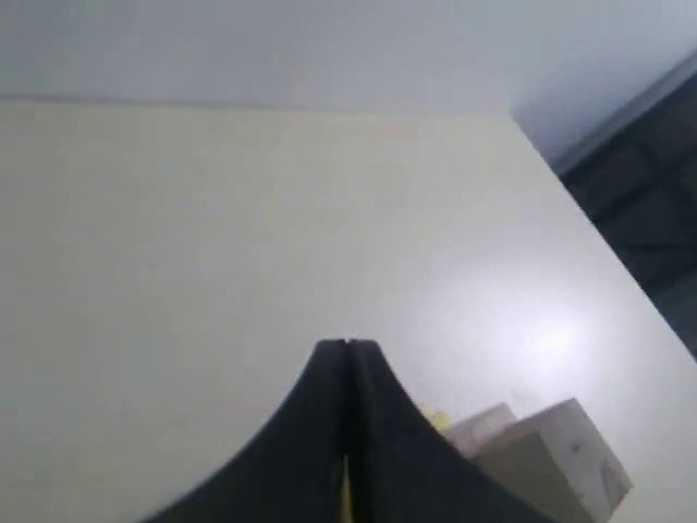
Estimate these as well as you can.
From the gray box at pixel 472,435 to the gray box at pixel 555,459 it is four centimetres.
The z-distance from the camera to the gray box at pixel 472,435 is twenty-five centimetres.
